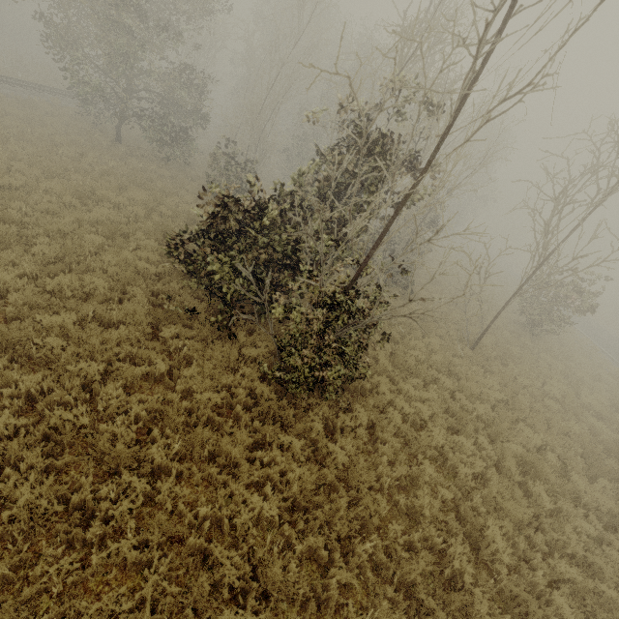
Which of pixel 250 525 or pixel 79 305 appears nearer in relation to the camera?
pixel 250 525

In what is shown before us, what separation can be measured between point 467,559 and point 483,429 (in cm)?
500

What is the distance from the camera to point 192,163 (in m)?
23.1

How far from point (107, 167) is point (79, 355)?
42.8 feet

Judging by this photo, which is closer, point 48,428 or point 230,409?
point 48,428

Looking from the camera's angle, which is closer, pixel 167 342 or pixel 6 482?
pixel 6 482

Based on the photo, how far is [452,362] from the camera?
1200 centimetres

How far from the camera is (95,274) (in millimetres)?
7969

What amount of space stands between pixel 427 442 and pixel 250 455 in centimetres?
410

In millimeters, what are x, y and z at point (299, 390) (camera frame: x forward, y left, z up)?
(6152, 202, -1605)

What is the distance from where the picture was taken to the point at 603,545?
664 cm

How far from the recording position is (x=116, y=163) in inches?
635

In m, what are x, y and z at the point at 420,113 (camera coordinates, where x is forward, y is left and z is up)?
(5.04, -1.80, 3.19)

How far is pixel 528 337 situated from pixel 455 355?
861 centimetres

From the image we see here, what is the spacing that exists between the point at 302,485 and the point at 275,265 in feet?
18.1

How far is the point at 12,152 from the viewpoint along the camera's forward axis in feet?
39.7

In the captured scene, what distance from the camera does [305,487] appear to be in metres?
5.32

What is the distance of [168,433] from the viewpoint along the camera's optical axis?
538 centimetres

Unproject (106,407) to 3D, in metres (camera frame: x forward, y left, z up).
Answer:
(5.31, 3.48, -1.69)

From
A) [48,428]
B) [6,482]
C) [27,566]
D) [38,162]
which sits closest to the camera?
[27,566]

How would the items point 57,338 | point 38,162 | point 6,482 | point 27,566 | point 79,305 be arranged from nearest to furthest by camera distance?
point 27,566 < point 6,482 < point 57,338 < point 79,305 < point 38,162

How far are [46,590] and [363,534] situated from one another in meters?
4.27

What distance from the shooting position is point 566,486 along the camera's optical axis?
7.60m
